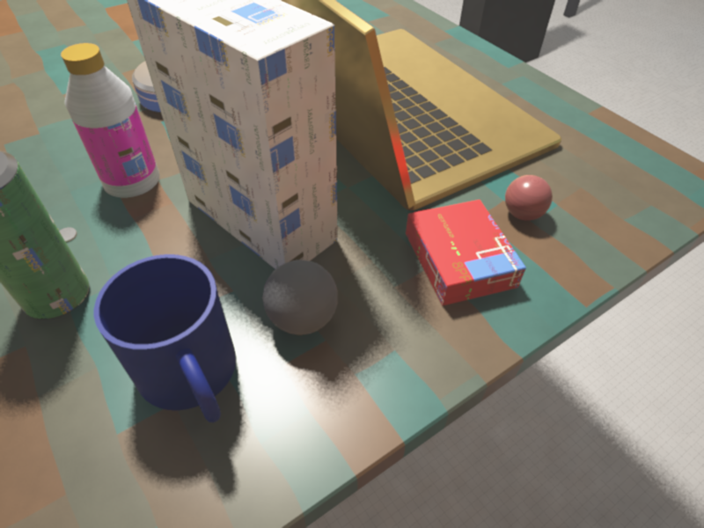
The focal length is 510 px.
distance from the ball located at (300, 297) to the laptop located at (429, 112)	329 millimetres
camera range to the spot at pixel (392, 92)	622 millimetres
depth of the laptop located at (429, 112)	596 millimetres
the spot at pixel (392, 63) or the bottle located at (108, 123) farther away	The spot at pixel (392, 63)
